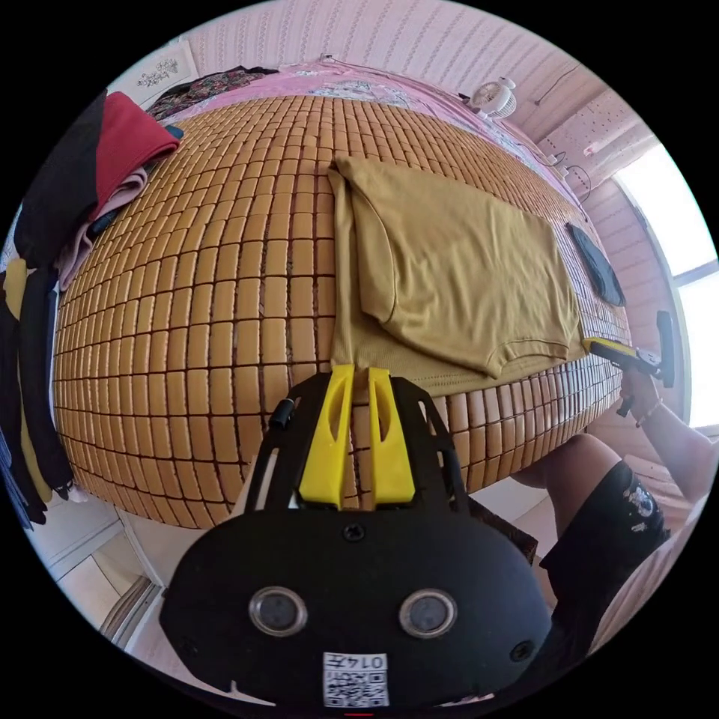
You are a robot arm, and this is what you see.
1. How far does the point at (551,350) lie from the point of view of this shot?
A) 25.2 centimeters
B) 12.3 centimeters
A
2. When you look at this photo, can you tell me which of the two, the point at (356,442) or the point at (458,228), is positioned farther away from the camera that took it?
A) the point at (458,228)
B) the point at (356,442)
A
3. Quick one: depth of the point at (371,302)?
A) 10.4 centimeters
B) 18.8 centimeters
B
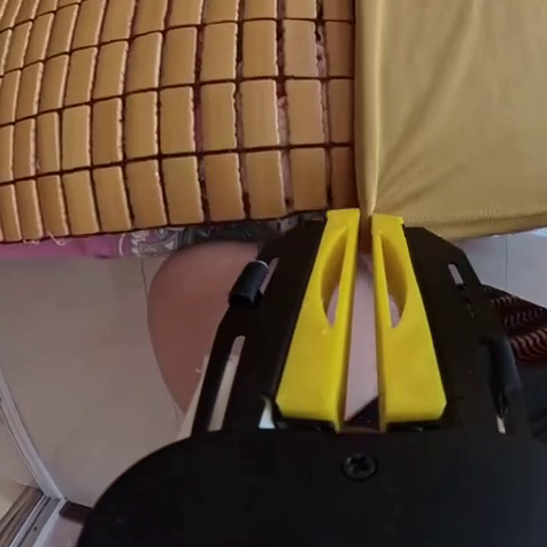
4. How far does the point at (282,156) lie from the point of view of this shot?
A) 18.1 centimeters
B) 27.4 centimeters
A
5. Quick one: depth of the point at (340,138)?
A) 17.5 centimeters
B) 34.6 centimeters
A
